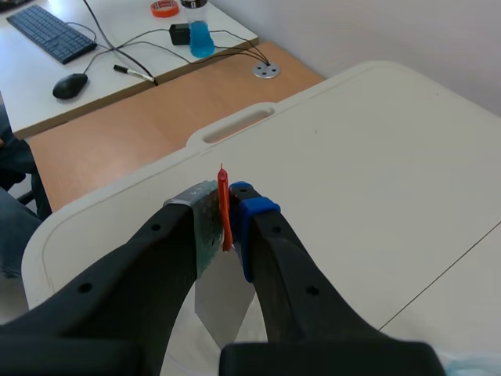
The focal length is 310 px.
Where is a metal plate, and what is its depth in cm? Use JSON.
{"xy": [263, 70], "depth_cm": 82.1}
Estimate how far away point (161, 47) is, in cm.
87.9
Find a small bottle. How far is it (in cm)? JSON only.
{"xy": [197, 35], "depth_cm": 82.6}
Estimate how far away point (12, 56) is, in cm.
87.9
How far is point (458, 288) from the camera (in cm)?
26.4
